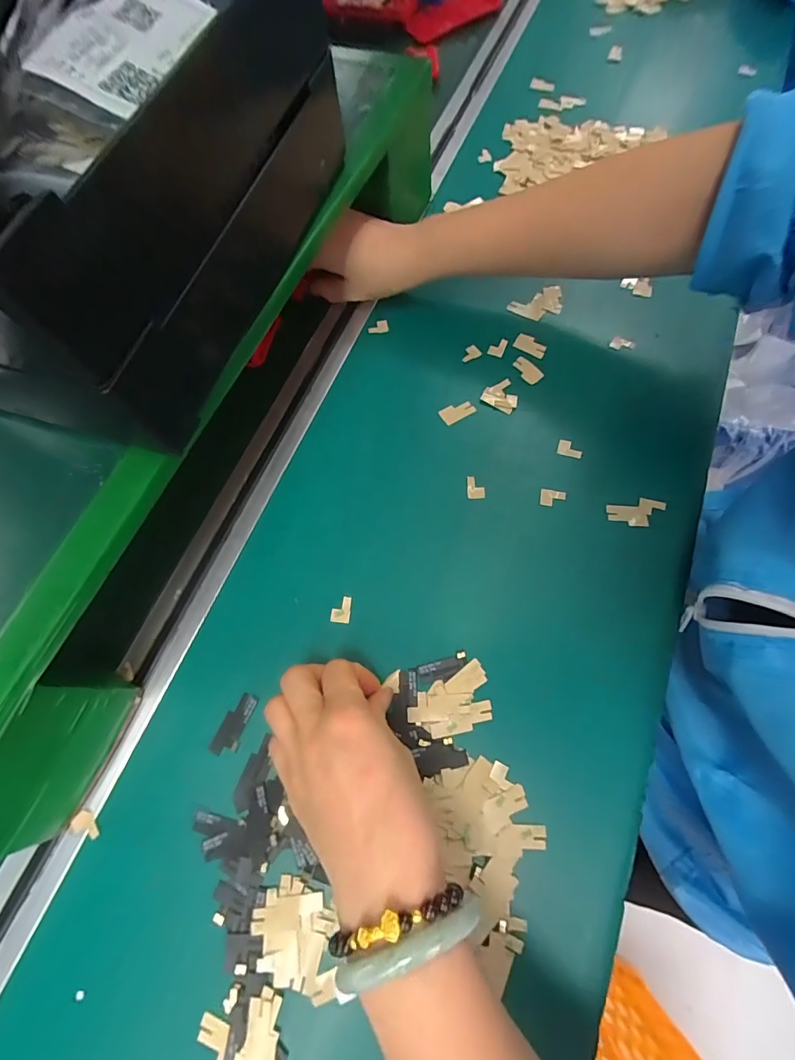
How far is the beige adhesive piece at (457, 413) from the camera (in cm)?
35.8
